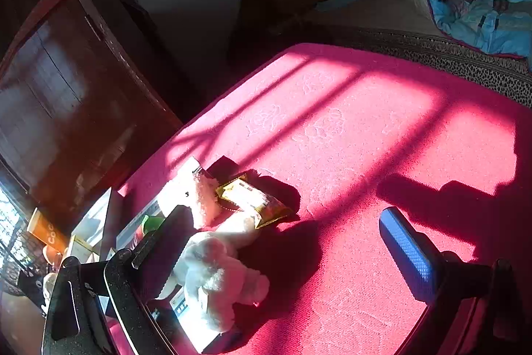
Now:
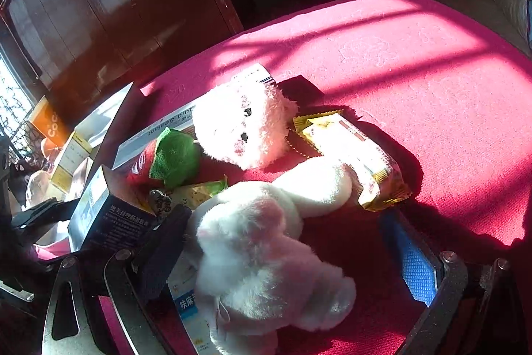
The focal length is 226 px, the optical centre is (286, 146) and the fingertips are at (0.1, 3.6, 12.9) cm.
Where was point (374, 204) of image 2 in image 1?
[262, 225]
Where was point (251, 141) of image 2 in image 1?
[194, 210]
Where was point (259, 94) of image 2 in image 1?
[191, 181]
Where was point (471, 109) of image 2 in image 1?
[337, 136]
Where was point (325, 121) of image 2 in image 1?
[231, 186]
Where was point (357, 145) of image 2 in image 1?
[248, 195]
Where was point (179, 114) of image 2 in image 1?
[152, 205]
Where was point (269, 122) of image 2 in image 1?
[200, 196]
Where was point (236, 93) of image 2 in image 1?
[178, 183]
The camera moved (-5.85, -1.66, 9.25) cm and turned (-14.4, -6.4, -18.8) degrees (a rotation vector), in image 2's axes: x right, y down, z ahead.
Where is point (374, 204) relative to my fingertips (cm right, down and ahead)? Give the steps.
In image 1: (262, 225)
Lens distortion: too large to triangulate
Depth ≈ 11.0 cm
Right of the camera ≈ 4.7 cm
Down from the camera ≈ 3.1 cm
Offset = (right, down, depth) - fingertips = (4.7, 3.1, 11.0) - (0.1, 3.6, 12.9) = (4.6, -0.5, -1.9) cm
Between the fingers? maybe
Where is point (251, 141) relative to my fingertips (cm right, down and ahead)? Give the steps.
In image 1: (194, 210)
Lens distortion: too large to triangulate
Depth ≈ 14.9 cm
Right of the camera = (x - centre x) · depth / focal length = (251 - 286) · 14.9 / 226 = -2.3 cm
Down from the camera = (y - centre y) · depth / focal length = (141 - 146) · 14.9 / 226 = -0.3 cm
Offset = (right, down, depth) - fingertips = (-2.3, -0.3, 14.9) - (0.1, 3.6, 12.9) = (-2.4, -3.9, 2.0) cm
Between the fingers? no
